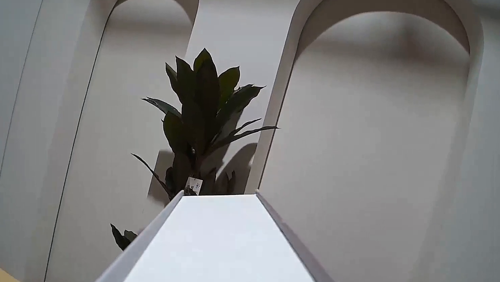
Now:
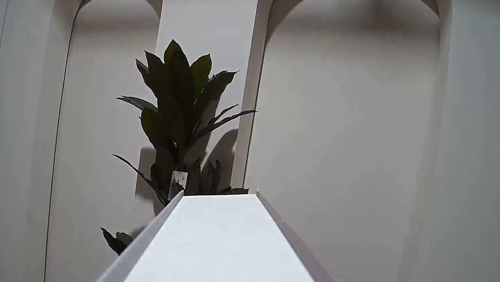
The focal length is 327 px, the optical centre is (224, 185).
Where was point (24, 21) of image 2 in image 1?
[59, 12]
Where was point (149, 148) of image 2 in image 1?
[167, 151]
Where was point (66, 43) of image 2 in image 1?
[97, 39]
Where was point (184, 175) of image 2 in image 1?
[199, 182]
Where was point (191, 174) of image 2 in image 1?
[205, 181]
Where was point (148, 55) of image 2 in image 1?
[178, 60]
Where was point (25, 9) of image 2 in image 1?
[62, 0]
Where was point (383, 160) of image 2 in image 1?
[399, 190]
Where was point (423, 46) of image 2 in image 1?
[451, 80]
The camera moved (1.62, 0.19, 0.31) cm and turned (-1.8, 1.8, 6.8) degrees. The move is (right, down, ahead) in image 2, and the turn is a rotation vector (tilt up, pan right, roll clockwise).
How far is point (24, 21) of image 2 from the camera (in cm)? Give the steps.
In image 1: (59, 12)
Lens distortion: too large to triangulate
Depth ≈ 187.6 cm
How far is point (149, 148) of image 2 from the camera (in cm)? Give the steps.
In image 1: (167, 151)
Lens distortion: small
Corrected for the turn = (167, 151) rotated by (1.8, -1.8, -6.8) degrees = (152, 148)
Disparity in x = 152 − 149 = 3 px, too small to triangulate
Depth ≈ 161.9 cm
